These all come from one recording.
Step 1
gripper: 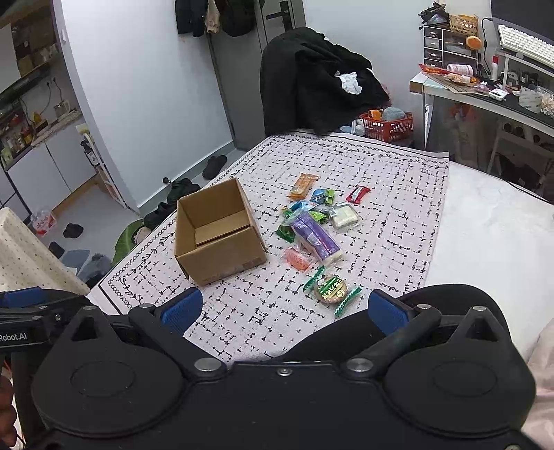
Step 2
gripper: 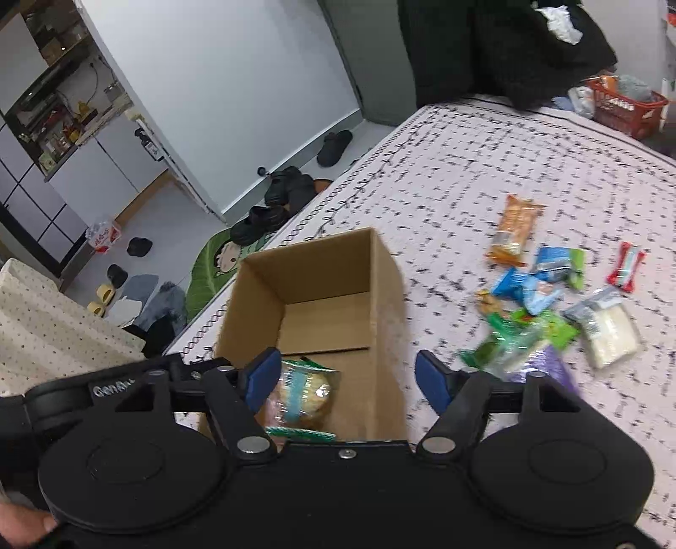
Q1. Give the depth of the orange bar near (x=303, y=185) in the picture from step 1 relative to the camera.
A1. Approx. 65.5 cm.

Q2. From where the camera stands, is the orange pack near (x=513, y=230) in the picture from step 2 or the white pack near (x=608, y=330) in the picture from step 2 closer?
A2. The white pack.

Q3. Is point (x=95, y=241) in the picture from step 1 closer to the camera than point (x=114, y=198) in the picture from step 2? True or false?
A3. True.

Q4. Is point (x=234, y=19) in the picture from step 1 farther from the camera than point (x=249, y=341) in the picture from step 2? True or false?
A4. True.

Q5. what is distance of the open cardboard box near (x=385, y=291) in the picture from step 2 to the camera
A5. Approx. 26.2 cm.

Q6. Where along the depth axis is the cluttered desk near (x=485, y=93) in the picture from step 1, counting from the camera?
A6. Approx. 49.0 cm.

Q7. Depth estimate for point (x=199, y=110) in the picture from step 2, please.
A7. Approx. 106.1 cm.

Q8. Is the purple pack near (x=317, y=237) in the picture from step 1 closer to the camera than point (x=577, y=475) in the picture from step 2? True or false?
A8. False.

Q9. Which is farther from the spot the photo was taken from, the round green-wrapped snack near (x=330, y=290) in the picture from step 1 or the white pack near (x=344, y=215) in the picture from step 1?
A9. The white pack.

